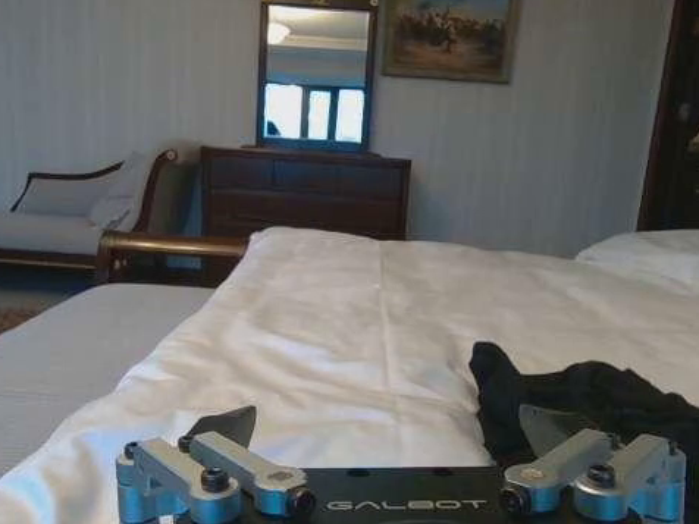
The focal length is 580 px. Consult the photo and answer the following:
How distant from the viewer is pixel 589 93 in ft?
11.87

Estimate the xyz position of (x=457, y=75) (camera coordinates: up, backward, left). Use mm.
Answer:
(1150, -3596, -665)

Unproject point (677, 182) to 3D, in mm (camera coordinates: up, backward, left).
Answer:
(482, -3488, -1994)

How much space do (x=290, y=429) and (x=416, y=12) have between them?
3486 mm

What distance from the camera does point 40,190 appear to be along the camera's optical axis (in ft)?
12.01

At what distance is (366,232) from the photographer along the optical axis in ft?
10.78

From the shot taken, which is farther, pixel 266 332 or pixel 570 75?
pixel 570 75

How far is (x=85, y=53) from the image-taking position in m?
3.60

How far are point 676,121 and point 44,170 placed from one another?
3.94 meters

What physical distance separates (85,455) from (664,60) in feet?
13.09

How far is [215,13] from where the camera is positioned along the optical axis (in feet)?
11.64

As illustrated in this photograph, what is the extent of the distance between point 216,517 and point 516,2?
12.795 feet

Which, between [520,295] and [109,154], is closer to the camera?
[520,295]

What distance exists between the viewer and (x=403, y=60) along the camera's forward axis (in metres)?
3.58

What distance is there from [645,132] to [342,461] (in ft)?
12.61

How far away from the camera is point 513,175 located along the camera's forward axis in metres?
3.70

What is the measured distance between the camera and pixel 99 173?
3.64m

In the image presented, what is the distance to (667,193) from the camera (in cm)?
352.9

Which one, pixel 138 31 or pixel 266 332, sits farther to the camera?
pixel 138 31

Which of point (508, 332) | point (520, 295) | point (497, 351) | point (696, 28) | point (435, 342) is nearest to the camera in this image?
point (497, 351)

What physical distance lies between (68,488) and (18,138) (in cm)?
391.5

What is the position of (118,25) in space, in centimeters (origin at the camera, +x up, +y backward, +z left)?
(143.5, -356.5, 140.5)

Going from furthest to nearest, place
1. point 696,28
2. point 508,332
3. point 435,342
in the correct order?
1. point 696,28
2. point 508,332
3. point 435,342
